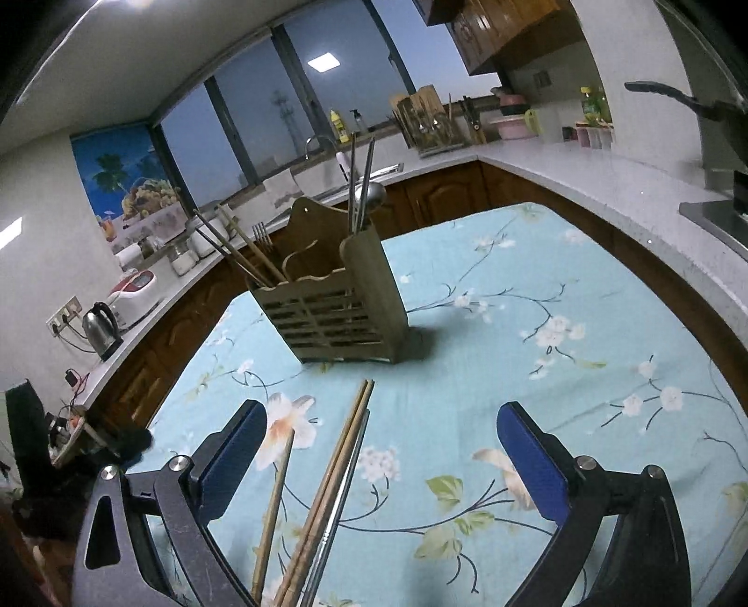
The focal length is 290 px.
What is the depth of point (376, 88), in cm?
142.9
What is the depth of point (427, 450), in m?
0.206
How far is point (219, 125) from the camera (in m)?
1.578
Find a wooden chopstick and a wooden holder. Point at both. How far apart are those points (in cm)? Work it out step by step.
Wooden chopstick: at (263, 553), depth ≈ 16.4 cm
Wooden holder: at (344, 308), depth ≈ 27.8 cm
Gap in the image plane ≈ 21.1 cm
Depth gap = 27.8 − 16.4 = 11.4 cm
Total distance = √(gap in the image plane² + depth gap²) = √(21.1² + 11.4²) = 24.0 cm
